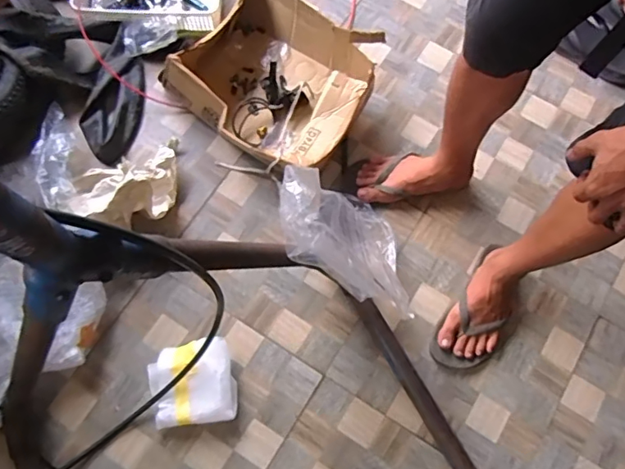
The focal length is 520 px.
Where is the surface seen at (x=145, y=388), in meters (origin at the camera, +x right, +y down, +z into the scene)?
(-0.311, 0.286, 0.956)

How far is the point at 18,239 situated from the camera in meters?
0.347

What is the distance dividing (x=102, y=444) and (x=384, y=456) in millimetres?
506

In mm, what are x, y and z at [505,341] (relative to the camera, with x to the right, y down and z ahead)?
(373, 207, 1007)

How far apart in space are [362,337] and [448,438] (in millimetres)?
234

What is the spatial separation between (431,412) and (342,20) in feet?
3.039

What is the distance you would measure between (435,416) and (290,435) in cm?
26.4

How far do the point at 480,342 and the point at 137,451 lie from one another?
657mm

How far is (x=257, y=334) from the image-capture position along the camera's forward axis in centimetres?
99.6

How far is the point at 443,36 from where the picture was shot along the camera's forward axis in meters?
1.247

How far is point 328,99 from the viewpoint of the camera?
103.0 cm

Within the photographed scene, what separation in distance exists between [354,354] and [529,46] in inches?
23.55

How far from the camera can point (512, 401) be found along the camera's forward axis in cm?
97.0

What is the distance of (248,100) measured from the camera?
1138mm

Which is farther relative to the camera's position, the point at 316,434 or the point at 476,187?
the point at 476,187

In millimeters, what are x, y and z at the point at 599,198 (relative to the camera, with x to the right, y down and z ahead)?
(329, -41, 605)

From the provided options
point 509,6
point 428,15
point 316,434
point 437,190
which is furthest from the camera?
point 428,15

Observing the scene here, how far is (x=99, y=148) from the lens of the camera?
3.583 feet

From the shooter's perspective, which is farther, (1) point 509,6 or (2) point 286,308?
(2) point 286,308

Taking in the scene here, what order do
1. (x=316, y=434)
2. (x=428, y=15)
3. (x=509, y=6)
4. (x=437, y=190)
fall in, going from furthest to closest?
(x=428, y=15) → (x=437, y=190) → (x=316, y=434) → (x=509, y=6)

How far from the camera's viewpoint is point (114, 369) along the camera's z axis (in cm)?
96.7

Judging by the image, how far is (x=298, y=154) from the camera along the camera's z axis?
1.002 metres

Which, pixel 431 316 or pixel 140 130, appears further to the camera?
pixel 140 130
